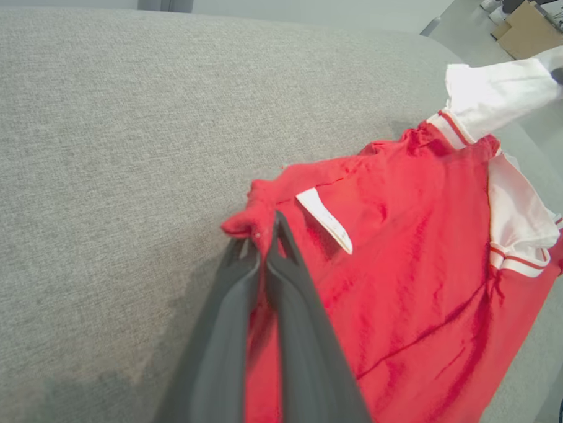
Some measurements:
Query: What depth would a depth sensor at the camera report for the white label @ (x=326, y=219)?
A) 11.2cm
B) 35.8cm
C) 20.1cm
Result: C
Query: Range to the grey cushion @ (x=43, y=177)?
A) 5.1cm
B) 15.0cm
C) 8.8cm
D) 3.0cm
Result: B
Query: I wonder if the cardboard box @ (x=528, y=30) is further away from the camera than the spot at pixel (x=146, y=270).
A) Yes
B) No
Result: A
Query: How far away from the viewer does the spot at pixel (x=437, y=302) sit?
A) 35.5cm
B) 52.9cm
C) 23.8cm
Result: C
